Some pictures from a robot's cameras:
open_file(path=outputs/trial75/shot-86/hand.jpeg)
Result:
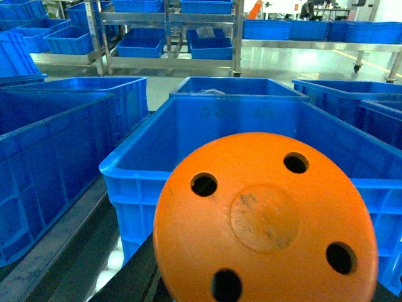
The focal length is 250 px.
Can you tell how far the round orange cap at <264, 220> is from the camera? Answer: ~0.068 m
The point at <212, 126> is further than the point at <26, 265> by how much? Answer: ~0.323 m
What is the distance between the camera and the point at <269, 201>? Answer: ~0.071 m
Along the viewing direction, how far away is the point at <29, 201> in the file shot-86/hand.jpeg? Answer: ~0.352 m
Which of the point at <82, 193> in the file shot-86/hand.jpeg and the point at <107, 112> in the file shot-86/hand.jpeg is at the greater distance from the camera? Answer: The point at <107, 112> in the file shot-86/hand.jpeg
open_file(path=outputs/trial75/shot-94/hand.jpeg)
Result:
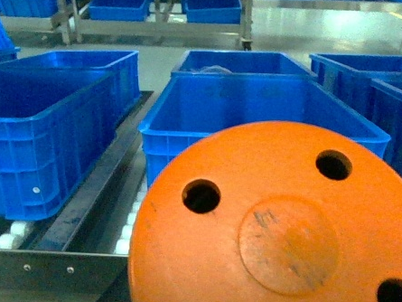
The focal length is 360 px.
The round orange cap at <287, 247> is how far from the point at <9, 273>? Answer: ~0.508 m
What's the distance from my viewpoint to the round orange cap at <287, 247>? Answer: ~0.072 m
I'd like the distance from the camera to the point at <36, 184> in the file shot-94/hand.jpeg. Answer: ~0.541 m
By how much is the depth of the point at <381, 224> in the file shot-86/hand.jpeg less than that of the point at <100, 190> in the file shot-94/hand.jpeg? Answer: 0.386 m
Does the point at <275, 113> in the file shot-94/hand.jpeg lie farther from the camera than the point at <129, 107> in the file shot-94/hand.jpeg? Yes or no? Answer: No
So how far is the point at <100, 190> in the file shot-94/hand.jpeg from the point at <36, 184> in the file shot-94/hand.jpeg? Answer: ~0.110 m
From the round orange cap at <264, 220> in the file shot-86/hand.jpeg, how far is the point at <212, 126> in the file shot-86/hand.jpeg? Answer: ~0.567 m
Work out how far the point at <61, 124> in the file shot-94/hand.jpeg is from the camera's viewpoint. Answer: ~0.597 m
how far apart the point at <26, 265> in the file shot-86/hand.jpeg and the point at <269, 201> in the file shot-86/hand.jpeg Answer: ~0.352 m
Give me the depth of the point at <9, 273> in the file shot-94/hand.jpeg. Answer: ~0.477 m
